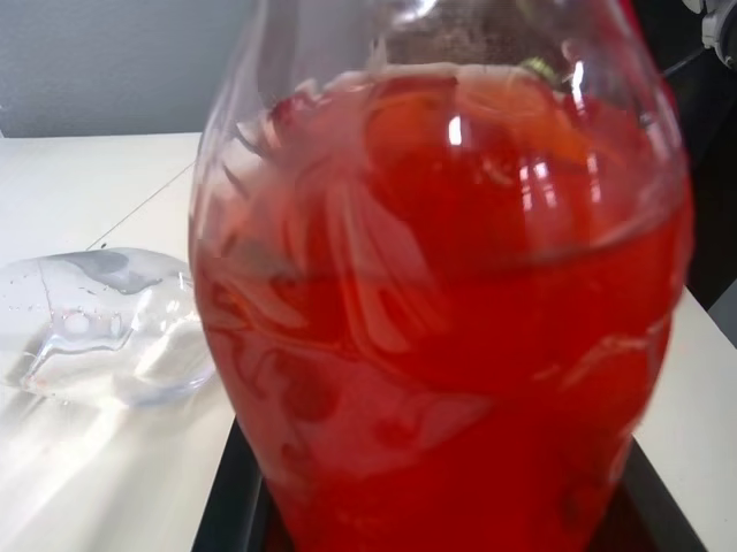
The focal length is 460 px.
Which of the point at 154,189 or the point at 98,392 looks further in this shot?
the point at 154,189

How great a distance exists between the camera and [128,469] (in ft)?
0.610

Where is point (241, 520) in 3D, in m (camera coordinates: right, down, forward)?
(-0.017, 0.033, 0.060)

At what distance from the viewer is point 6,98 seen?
59.5 centimetres

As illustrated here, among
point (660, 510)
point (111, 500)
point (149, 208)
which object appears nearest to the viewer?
point (660, 510)

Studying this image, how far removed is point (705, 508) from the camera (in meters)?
0.160

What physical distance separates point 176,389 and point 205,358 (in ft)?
0.063

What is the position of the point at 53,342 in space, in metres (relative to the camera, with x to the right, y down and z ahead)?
(-0.139, 0.028, 0.198)

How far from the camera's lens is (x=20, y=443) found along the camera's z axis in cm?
20.0

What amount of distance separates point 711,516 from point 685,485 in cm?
1.2

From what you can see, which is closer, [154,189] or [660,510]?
[660,510]

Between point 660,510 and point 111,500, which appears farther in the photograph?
point 111,500

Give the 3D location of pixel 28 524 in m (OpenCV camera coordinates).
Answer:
(-0.129, 0.094, 0.170)

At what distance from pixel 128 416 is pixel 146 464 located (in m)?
0.030

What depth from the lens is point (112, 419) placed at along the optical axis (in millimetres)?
206

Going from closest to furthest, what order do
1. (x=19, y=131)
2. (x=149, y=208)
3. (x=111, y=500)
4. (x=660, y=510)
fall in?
(x=660, y=510), (x=111, y=500), (x=149, y=208), (x=19, y=131)

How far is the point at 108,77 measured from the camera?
56.4 cm

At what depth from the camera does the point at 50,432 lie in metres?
0.203

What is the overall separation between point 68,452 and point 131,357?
47mm

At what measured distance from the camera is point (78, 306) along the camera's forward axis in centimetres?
20.1

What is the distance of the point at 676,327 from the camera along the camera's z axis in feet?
0.755

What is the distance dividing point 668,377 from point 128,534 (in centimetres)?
23.6

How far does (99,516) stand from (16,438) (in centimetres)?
6.7
